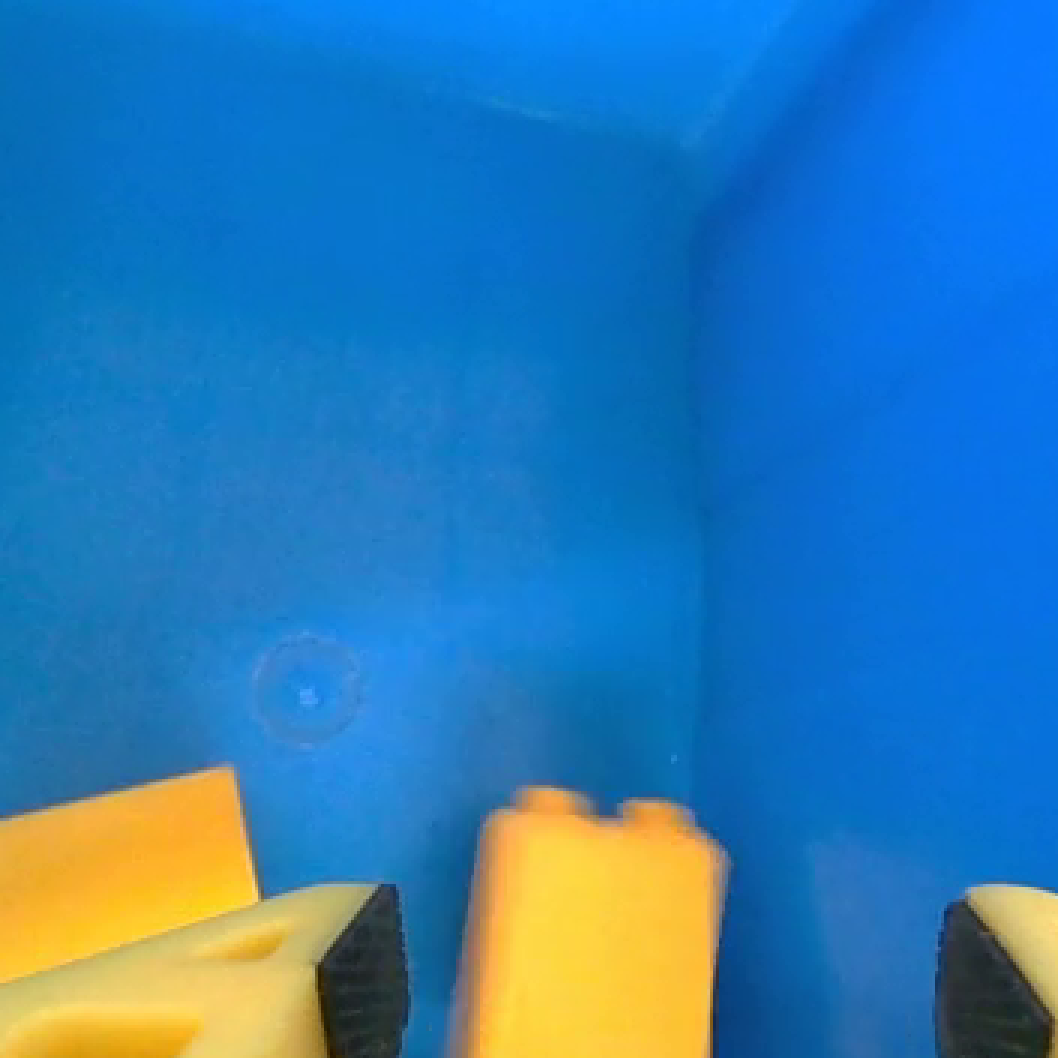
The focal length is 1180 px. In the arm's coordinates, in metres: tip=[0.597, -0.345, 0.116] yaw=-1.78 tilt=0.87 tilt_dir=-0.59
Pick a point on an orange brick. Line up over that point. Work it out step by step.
Orange brick: pixel (588, 969)
Going straight down, the gripper lands at: (489, 937)
Gap right in the picture ≈ 0.012 m
Gap up in the picture ≈ -0.004 m
Picture right, in the arm's axes = (cos(yaw), sin(yaw)) = (cos(-1.78), sin(-1.78)) = (-0.208, -0.978)
Picture up, in the arm's axes = (-sin(yaw), cos(yaw)) = (0.978, -0.208)
Move = gap right × picture right + gap up × picture up = 0.012 × (-0.208, -0.978) + (-0.004) × (0.978, -0.208) = (-0.006, -0.011) m
Goal = tip + move = (0.597, -0.345) + (-0.006, -0.011) = (0.591, -0.356) m
Distance to move = √((-0.006)² + (-0.011)²) = 0.013 m
Lined up before the move (within 0.02 m)? 0.013 < 0.02, so yes
